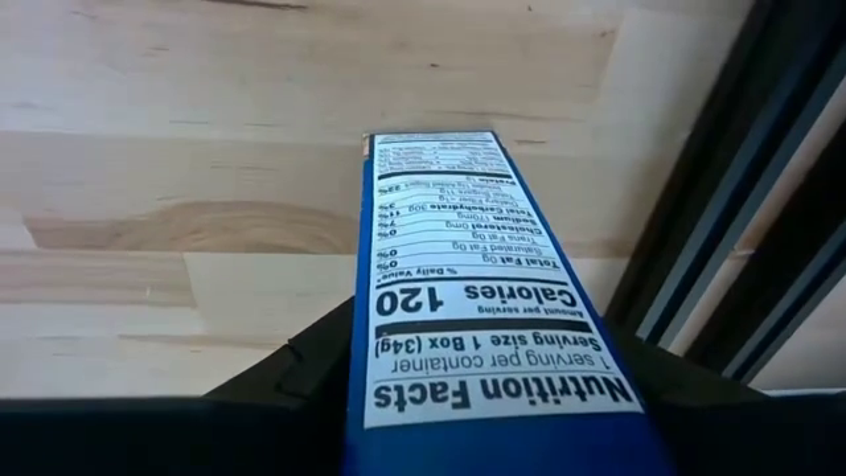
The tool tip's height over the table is 6 cm.
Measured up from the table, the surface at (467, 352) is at 9 cm.
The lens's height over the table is 13 cm.
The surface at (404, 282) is 7 cm above the table.
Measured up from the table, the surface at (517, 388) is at 10 cm.
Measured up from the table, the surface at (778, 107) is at 2 cm.
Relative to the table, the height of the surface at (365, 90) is 0 cm.
